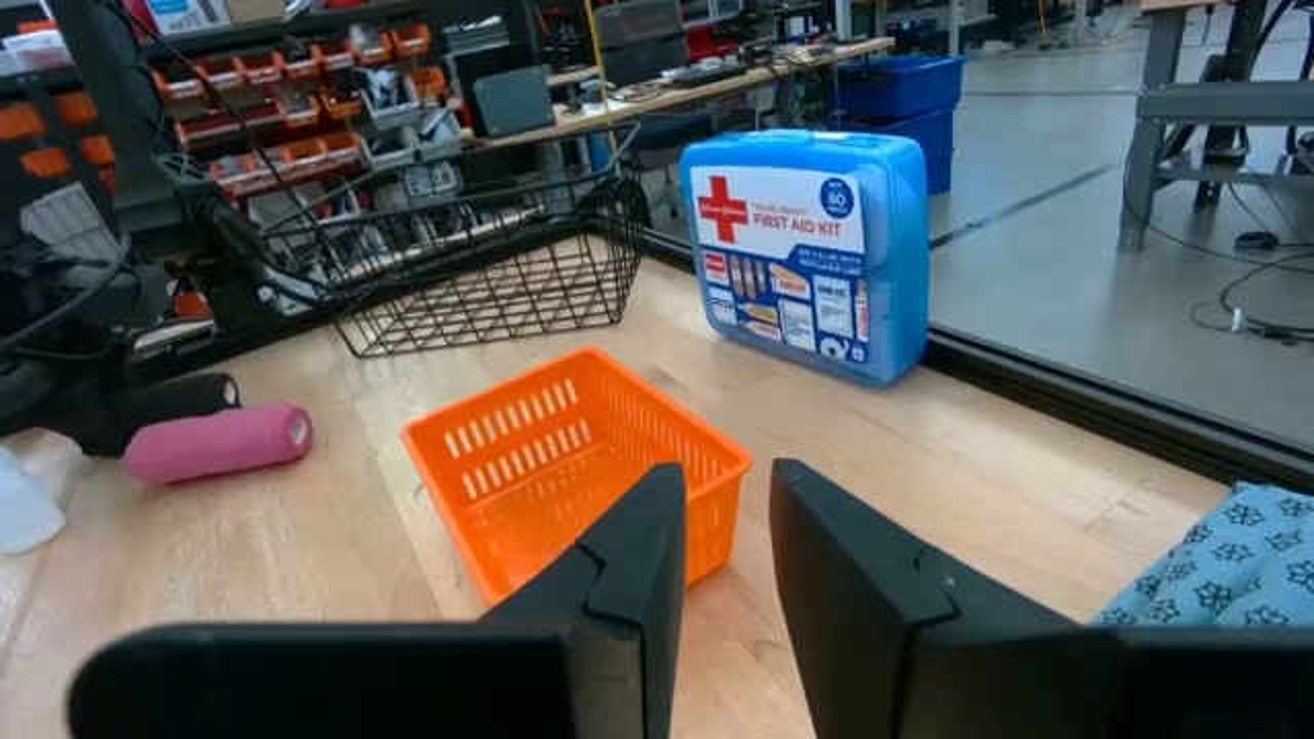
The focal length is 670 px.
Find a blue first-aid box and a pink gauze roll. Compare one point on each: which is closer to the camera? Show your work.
Blue first-aid box: at (805, 198), depth: about 35.1 cm
Pink gauze roll: at (239, 440), depth: about 42.4 cm
Comparison: 35.1 < 42.4
Answer: blue first-aid box
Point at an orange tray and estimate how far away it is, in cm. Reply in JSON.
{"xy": [530, 452], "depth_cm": 36.2}
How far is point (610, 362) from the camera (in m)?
0.353
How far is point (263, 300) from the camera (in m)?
0.638
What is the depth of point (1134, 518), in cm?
26.5
